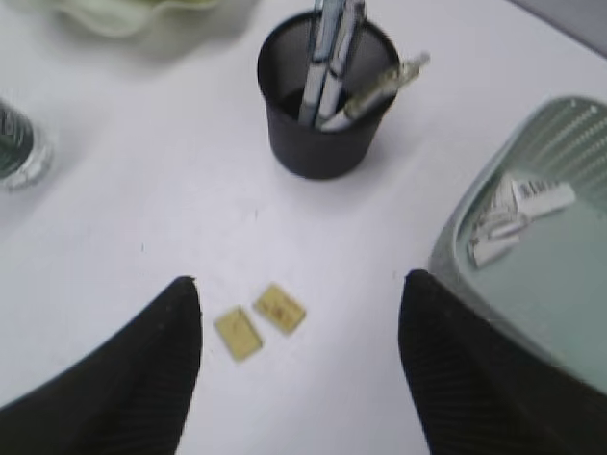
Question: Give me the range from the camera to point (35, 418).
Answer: ~6.5 centimetres

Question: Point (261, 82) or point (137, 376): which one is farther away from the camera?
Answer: point (261, 82)

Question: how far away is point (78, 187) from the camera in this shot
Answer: ~34.7 centimetres

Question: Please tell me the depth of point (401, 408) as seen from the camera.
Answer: ~32.8 centimetres

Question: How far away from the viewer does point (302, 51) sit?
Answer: ~31.4 centimetres

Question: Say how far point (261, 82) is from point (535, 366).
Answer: ~23.1 centimetres

